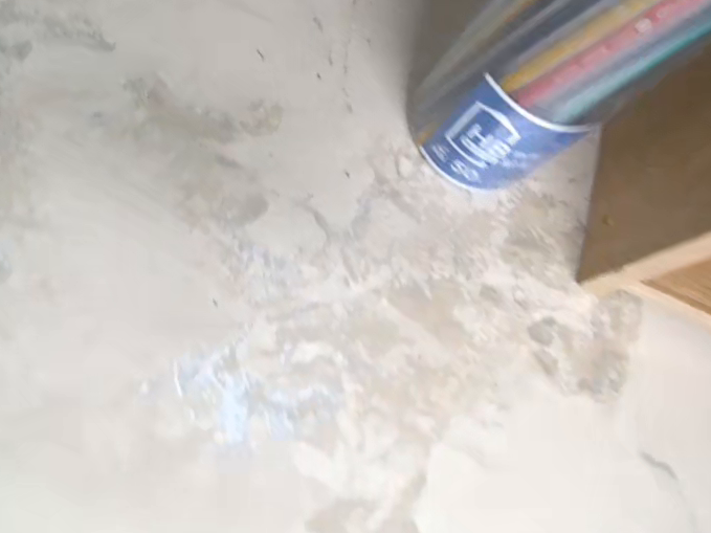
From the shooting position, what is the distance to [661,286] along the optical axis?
12.91 inches

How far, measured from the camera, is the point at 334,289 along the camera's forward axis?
305 mm

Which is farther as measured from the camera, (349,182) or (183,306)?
(349,182)

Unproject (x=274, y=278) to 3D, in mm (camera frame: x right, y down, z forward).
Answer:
(-36, 3, 298)

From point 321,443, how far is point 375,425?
23 millimetres

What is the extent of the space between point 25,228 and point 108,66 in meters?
0.077

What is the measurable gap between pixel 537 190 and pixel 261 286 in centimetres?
14.4

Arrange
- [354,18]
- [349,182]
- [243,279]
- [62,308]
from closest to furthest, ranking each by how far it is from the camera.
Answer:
[62,308]
[243,279]
[349,182]
[354,18]

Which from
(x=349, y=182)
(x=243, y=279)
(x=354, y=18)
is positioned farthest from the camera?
(x=354, y=18)

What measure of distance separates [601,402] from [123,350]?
208 millimetres

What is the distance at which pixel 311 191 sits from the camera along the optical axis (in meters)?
0.313

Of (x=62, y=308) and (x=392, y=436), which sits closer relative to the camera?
(x=62, y=308)

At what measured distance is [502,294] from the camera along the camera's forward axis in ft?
1.079

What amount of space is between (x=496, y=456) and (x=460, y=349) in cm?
4.3

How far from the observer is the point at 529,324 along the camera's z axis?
0.329 metres

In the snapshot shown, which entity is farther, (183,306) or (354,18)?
(354,18)

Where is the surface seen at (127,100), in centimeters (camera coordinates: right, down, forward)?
(-10.2, -7.0, 29.7)

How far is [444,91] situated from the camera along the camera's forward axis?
0.302 meters

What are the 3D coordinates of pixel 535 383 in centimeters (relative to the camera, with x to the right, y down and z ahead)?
(7.6, 4.6, 32.3)

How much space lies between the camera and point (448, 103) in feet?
0.981

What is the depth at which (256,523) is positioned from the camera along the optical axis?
0.900 feet

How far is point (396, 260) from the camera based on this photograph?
1.039ft

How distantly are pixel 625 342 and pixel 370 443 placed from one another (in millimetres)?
131
